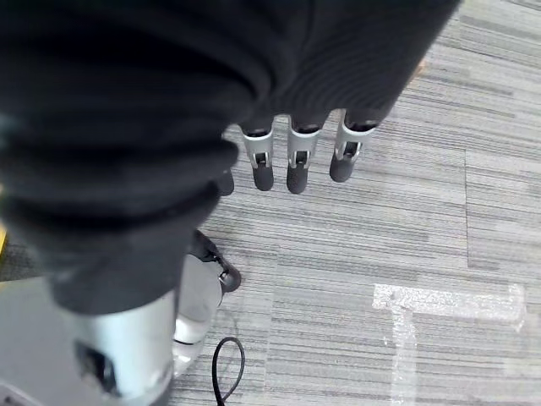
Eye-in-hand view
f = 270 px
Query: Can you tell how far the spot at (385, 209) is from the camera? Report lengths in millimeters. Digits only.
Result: 634
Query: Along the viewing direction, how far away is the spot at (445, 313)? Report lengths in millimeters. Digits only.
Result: 604
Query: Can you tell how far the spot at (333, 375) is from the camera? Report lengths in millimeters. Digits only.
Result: 571
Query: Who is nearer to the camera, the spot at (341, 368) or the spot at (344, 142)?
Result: spot at (344, 142)
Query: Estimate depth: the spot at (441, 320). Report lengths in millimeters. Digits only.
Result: 601
